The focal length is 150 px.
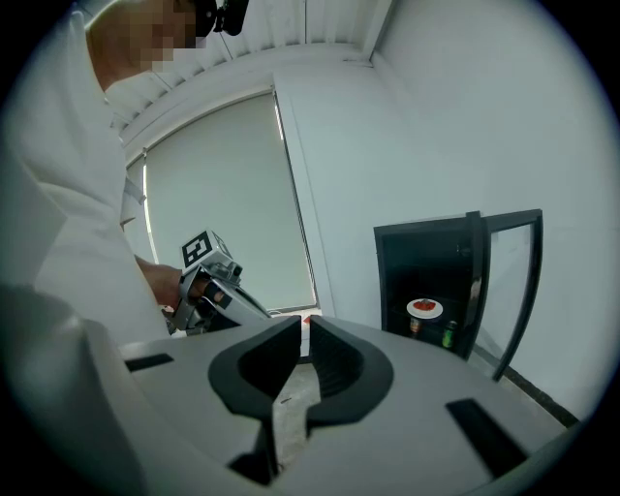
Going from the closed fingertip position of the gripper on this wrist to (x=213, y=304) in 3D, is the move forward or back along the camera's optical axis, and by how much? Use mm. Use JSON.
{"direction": "forward", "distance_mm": 84}

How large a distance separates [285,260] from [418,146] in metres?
1.435

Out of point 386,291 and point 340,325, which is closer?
point 340,325

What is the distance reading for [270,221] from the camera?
46.17 inches

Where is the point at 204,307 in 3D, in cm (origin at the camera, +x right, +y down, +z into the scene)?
(-17.8, 10.5, 20.8)

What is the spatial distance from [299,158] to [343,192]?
387 mm

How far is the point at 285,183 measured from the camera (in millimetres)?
1144

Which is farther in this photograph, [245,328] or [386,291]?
[386,291]

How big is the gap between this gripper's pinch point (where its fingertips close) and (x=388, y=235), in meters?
0.547

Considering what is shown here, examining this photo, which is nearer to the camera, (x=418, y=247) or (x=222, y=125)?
(x=418, y=247)

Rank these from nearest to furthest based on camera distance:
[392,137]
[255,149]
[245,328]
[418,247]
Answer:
1. [245,328]
2. [418,247]
3. [392,137]
4. [255,149]

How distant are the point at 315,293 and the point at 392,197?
976mm

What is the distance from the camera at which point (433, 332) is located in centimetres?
56.6

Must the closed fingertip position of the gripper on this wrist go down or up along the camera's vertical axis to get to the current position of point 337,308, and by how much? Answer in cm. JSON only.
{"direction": "down", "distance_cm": 41.5}

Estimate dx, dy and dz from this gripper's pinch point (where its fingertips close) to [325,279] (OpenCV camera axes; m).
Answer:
(0.123, 0.183, 0.910)

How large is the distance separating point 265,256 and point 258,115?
1324 millimetres

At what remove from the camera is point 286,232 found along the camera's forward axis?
1.186 m

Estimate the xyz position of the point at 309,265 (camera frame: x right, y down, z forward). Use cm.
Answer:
(-0.1, 16.6, 121.6)

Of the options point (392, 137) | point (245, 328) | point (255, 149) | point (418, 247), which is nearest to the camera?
point (245, 328)

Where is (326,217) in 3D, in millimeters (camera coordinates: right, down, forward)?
(117, -193, 973)

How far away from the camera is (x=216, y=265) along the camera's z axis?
0.220 metres

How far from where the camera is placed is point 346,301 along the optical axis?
1.032m

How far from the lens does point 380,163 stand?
925 mm

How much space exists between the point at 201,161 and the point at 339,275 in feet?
5.306

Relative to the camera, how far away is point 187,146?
42.31 inches

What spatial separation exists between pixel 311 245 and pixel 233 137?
4.058 ft

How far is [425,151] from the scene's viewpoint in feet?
2.760
